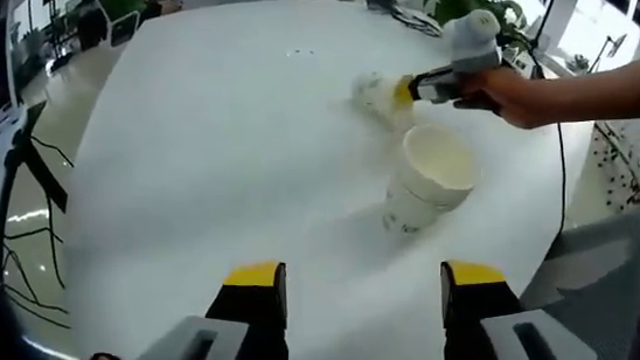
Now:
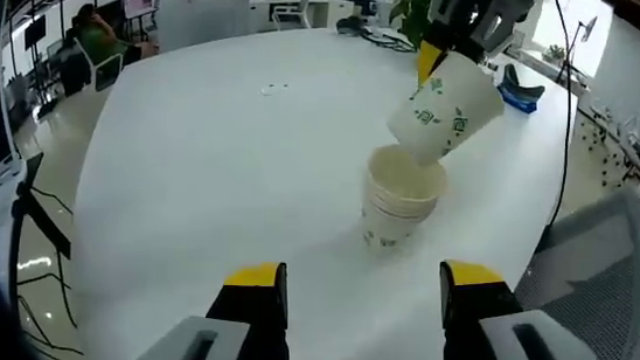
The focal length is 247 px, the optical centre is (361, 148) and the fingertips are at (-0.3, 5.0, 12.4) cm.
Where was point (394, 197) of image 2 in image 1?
[428, 182]
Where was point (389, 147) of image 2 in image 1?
[422, 129]
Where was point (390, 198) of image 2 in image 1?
[423, 182]
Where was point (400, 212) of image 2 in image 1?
[431, 198]
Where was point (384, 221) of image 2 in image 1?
[412, 206]
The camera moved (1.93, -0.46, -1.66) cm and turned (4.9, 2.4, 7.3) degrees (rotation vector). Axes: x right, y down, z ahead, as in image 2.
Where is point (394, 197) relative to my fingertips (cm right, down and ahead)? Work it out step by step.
In image 1: (428, 182)
Lens distortion: small
Corrected for the turn = (428, 182) rotated by (-4.9, -2.4, -7.3) degrees = (423, 195)
Parallax in x = 423 − 394 = 29 px
Pixels from centre = 423 − 361 = 62 px
Depth = (focal length × move right − pixels from centre × move ahead) / parallax = (247 × 1.93 − 62 × (-1.66)) / 29 = (476.71 − (-102.92)) / 29 = 579.63 / 29 = 20.0 cm
Right of the camera = (x − centre x) × depth / focal length = (394 − 361) × 20.0 / 247 = 2.7 cm
Down from the camera = (y − centre y) × depth / focal length = (197 − 148) × 20.0 / 247 = 4.0 cm
From the fingertips = (right, down, depth) − fingertips = (2.7, 4.0, 20.0) − (-0.3, 5.0, 12.4) = (3.0, -1.0, 7.6) cm
Between the fingers? no
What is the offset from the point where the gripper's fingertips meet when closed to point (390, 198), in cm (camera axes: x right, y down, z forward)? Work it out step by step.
In image 1: (423, 182)
Lens distortion: small
Corrected for the turn = (423, 182) rotated by (-4.9, -2.4, -7.3) degrees = (418, 196)
Parallax in x = 418 − 390 = 28 px
Pixels from centre = 418 − 361 = 57 px
Depth = (focal length × move right − pixels from centre × move ahead) / parallax = (247 × 1.93 − 57 × (-1.66)) / 28 = (476.71 − (-94.62)) / 28 = 571.33 / 28 = 20.4 cm
Right of the camera = (x − centre x) × depth / focal length = (390 − 361) × 20.4 / 247 = 2.4 cm
Down from the camera = (y − centre y) × depth / focal length = (198 − 148) × 20.4 / 247 = 4.1 cm
From the fingertips = (right, down, depth) − fingertips = (2.4, 4.1, 20.4) − (-0.3, 5.0, 12.4) = (2.7, -0.9, 8.0) cm
Between the fingers? no
